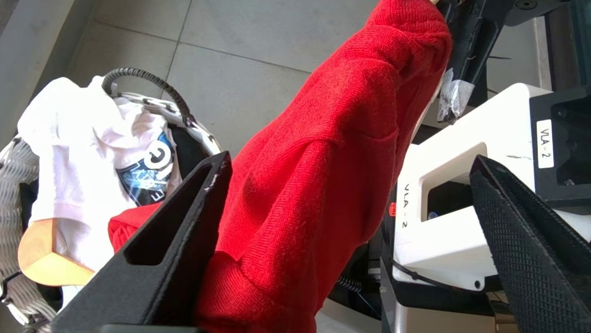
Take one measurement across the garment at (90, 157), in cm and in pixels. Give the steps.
Physical span ≈ 22.3 cm
Opposite edges: (32, 221), (140, 104)
Span in the image = √((140 − 32)² + (221 − 104)²) = 159 px
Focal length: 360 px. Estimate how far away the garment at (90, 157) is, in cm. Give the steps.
Depth = focal length × physical span / span in the image = 360 × 22.3 / 159 = 50.5 cm
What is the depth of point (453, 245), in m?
0.362
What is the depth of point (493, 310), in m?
0.493
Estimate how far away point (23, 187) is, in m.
0.554
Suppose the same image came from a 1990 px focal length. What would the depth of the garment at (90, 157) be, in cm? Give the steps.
Depth = focal length × physical span / span in the image = 1990 × 22.3 / 159 = 279.1 cm
